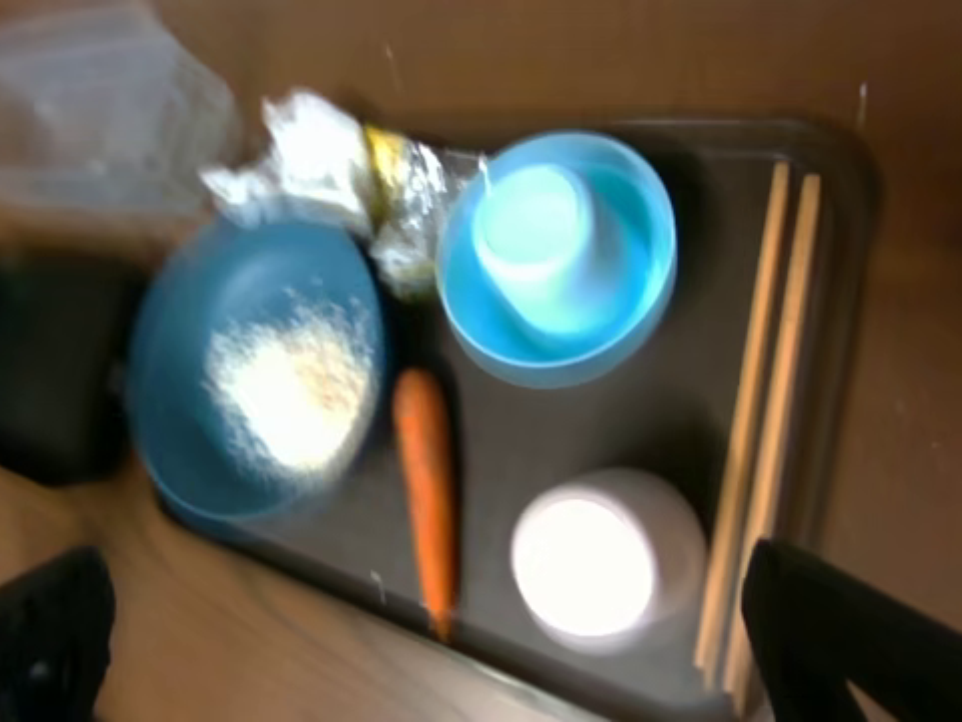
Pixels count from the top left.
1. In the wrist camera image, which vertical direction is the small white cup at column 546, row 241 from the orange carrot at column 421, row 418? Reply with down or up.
up
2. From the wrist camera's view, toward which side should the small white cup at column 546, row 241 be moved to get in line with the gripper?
left
